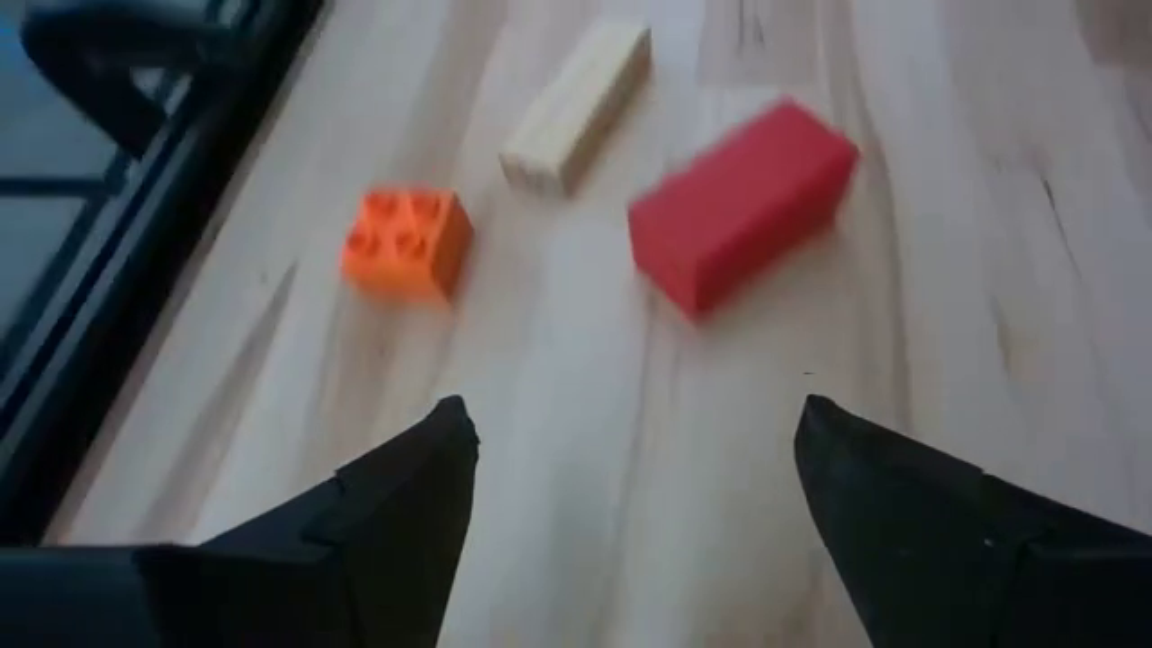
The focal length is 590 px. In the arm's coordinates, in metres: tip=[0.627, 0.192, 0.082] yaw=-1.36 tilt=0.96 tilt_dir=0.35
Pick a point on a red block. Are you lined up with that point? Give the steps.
Red block: at (742, 202)
Going straight down, the gripper lands at: (659, 512)
Offset right in the image ≈ 0.031 m
Offset up in the image ≈ 0.072 m
Image right, in the arm's axes = (cos(yaw), sin(yaw)) = (cos(-1.36), sin(-1.36)) = (0.209, -0.978)
Image up, in the arm's axes = (-sin(yaw), cos(yaw)) = (0.978, 0.209)
Move = offset right × image right + offset up × image up = 0.031 × (0.209, -0.978) + 0.072 × (0.978, 0.209) = (0.077, -0.015) m
New position = tip + move = (0.627, 0.192) + (0.077, -0.015) = (0.704, 0.177) m
Distance to move = √(0.077² + (-0.015)²) = 0.078 m
Lined up (within 0.02 m)? 0.078 ≥ 0.02, so no
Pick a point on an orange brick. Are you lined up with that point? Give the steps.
Orange brick: at (407, 240)
Going straight down, the gripper lands at: (659, 512)
Offset right in the image ≈ -0.070 m
Offset up in the image ≈ 0.079 m
Image right, in the arm's axes = (cos(yaw), sin(yaw)) = (cos(-1.36), sin(-1.36)) = (0.209, -0.978)
Image up, in the arm's axes = (-sin(yaw), cos(yaw)) = (0.978, 0.209)
Move = offset right × image right + offset up × image up = -0.070 × (0.209, -0.978) + 0.079 × (0.978, 0.209) = (0.063, 0.085) m
New position = tip + move = (0.627, 0.192) + (0.063, 0.085) = (0.690, 0.277) m
Distance to move = √(0.063² + 0.085²) = 0.106 m
Lined up (within 0.02 m)? 0.106 ≥ 0.02, so no
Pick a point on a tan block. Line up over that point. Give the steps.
Tan block: at (576, 105)
Going straight down, the gripper lands at: (659, 512)
Offset right in the image ≈ -0.017 m
Offset up in the image ≈ 0.137 m
Image right, in the arm's axes = (cos(yaw), sin(yaw)) = (cos(-1.36), sin(-1.36)) = (0.209, -0.978)
Image up, in the arm's axes = (-sin(yaw), cos(yaw)) = (0.978, 0.209)
Move = offset right × image right + offset up × image up = -0.017 × (0.209, -0.978) + 0.137 × (0.978, 0.209) = (0.130, 0.045) m
New position = tip + move = (0.627, 0.192) + (0.130, 0.045) = (0.757, 0.237) m
Distance to move = √(0.130² + 0.045²) = 0.138 m
Lined up before moving (within 0.02 m)? 0.138 ≥ 0.02, so no
